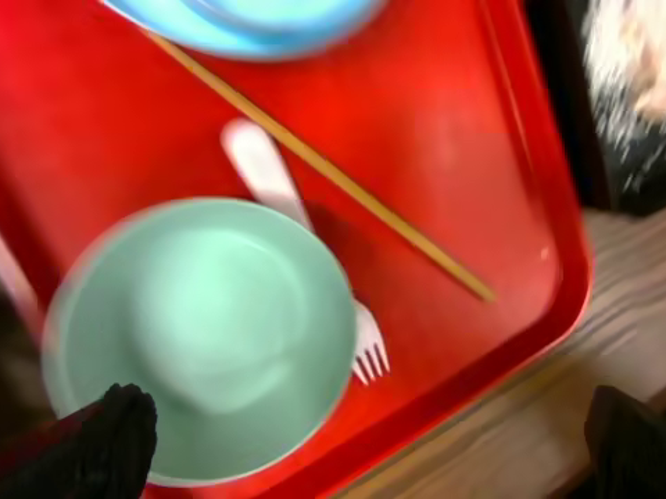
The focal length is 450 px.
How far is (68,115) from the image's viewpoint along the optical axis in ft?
0.688

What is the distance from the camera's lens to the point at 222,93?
222 millimetres

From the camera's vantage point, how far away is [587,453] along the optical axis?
0.323m

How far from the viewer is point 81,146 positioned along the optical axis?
21.2 cm

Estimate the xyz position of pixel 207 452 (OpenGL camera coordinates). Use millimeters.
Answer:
(-55, -90, -203)

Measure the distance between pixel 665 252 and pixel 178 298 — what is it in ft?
1.175

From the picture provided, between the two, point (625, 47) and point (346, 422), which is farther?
point (625, 47)

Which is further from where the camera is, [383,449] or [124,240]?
[383,449]

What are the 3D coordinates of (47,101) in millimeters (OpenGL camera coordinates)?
(-125, 65, -207)

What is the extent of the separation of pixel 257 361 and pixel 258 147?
4.32 inches

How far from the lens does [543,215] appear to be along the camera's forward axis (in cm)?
29.4

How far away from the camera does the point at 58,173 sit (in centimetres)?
21.0

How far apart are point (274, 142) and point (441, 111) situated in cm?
10.4

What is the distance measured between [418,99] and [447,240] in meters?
0.086

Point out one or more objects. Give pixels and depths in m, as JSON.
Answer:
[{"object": "pale green bowl", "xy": [197, 333], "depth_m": 0.230}, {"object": "chopsticks", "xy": [329, 175], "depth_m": 0.243}, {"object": "white fork", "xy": [267, 153], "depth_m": 0.228}]

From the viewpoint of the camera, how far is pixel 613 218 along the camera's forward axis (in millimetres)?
316

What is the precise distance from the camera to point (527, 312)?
0.295m

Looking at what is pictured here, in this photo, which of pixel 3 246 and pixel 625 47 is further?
pixel 625 47
